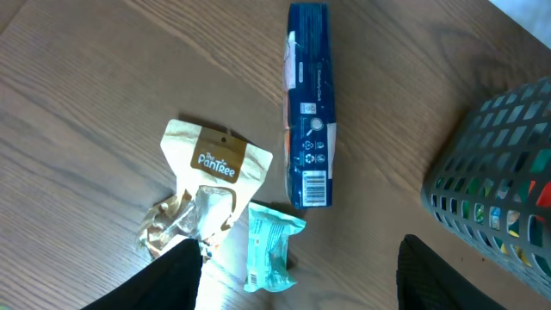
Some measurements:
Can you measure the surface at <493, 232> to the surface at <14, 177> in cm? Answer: About 60.6 cm.
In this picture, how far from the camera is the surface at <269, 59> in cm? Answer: Depth: 42.9 cm.
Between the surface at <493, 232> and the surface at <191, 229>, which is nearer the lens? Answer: It's the surface at <493, 232>.
